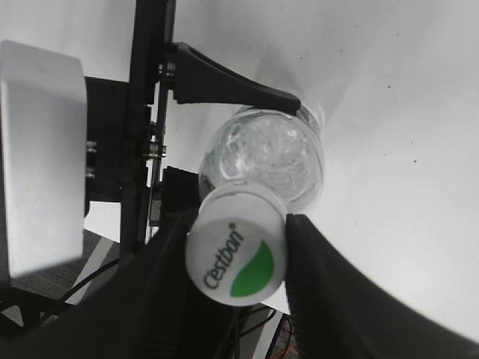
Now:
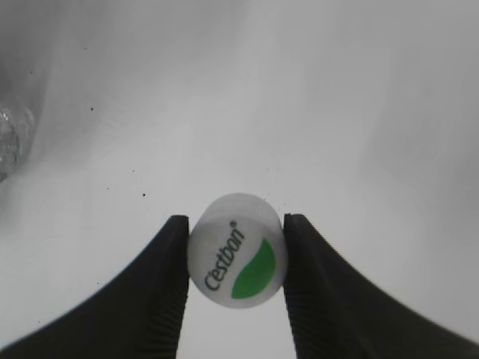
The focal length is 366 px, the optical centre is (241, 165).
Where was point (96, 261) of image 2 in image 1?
[358, 212]
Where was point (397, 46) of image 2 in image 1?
out of view
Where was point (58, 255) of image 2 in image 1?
[326, 204]
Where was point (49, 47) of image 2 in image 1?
[368, 37]
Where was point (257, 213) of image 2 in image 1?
moved
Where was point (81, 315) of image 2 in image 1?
on the gripper
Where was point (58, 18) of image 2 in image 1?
[384, 14]
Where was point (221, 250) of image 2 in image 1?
moved
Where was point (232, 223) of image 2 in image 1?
moved
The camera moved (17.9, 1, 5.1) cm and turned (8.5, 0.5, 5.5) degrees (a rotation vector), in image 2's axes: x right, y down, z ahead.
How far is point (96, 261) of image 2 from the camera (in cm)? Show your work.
In image 1: (358, 212)
Lens distortion: small
Without the rotation = (358, 212) rotated by (-8.5, -0.5, -5.5) degrees = (364, 257)
Disparity in x = 364 - 96 = 268 px
Pixels from centre = 364 - 241 = 123 px
Depth = (focal length * move right - pixels from centre * move ahead) / disparity = (366 * 17.9 - 123 * 5.1) / 268 = (6551.4 - 627.3) / 268 = 5924.1 / 268 = 22.1 cm
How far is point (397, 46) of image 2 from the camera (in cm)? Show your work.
In image 1: out of view, so can't triangulate
Estimated depth ~ 17.6 cm
